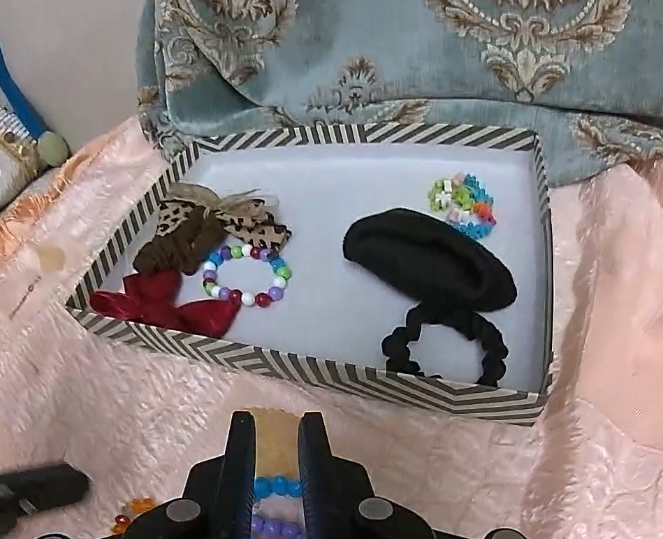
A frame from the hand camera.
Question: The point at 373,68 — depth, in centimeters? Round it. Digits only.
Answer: 41

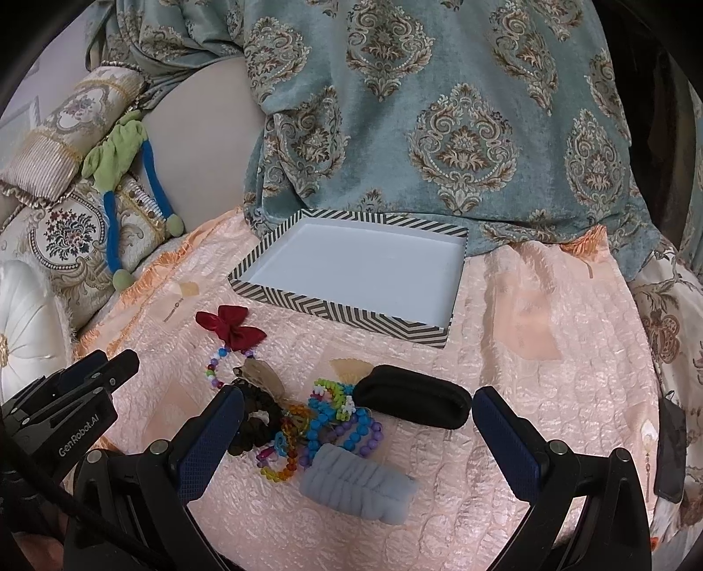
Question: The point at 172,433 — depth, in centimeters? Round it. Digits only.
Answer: 24

